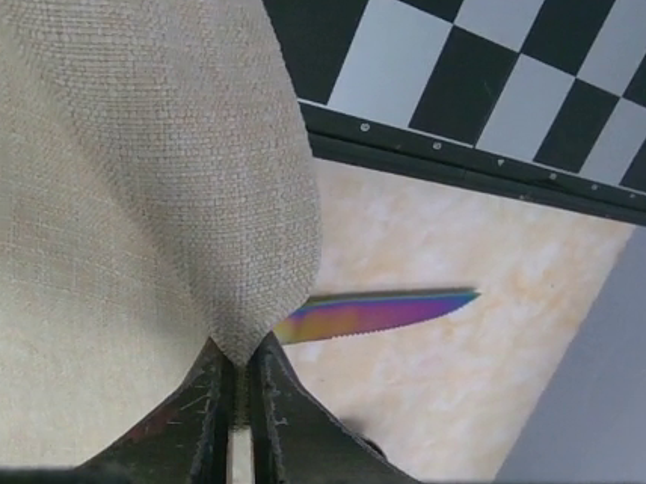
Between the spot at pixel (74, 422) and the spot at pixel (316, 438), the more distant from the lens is the spot at pixel (74, 422).
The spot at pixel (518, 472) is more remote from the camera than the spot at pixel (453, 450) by 7.7 cm.
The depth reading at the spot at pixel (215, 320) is 12.9 cm.
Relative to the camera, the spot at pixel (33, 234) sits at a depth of 16.2 cm.
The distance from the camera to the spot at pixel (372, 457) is 7.8 cm.
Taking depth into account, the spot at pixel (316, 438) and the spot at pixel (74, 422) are 14.6 cm apart.
